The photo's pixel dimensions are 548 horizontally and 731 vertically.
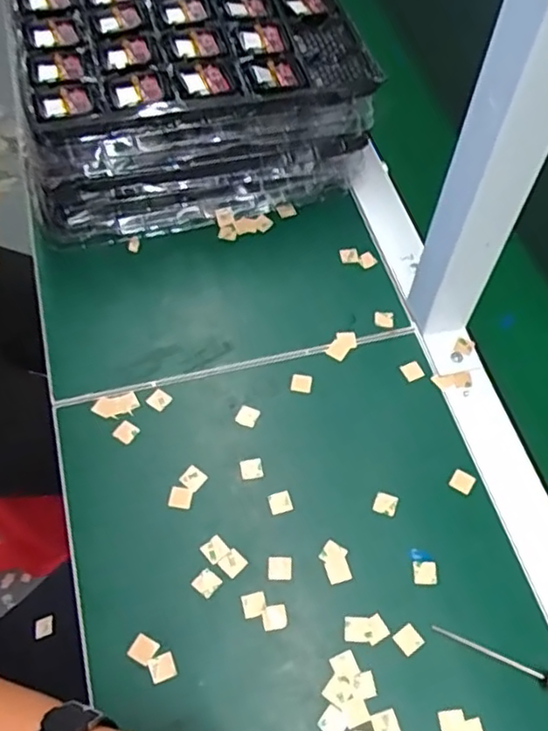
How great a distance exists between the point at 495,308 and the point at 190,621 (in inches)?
13.76

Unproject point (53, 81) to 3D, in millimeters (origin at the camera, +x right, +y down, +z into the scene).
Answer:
(-178, -228, 550)

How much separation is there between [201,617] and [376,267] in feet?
1.109

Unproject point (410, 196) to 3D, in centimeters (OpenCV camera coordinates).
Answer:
(15.2, -18.3, 71.7)

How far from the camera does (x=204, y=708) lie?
37.4 centimetres

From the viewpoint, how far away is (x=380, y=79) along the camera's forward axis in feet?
1.825

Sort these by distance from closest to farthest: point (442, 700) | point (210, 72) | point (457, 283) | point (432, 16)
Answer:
point (442, 700) < point (457, 283) < point (210, 72) < point (432, 16)

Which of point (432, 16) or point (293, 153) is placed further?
point (432, 16)

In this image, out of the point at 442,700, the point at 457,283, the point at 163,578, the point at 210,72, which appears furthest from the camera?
the point at 210,72

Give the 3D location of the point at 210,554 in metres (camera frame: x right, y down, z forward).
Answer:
(-0.044, 0.133, 0.431)

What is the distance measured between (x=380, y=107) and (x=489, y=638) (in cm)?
51.4

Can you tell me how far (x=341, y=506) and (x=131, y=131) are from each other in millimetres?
333

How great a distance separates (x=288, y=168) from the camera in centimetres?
58.2

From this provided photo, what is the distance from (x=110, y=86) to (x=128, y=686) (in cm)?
45.7

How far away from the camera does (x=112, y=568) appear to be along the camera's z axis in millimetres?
422

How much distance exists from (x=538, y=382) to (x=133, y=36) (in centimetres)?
45.2

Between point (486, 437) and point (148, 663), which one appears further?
point (486, 437)

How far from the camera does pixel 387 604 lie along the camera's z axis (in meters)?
0.411

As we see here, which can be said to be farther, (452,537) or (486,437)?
(486,437)

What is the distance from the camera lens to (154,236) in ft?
1.949

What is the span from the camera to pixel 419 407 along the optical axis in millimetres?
500

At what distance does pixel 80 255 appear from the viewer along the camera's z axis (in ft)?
1.925

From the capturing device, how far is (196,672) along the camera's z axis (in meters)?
0.388
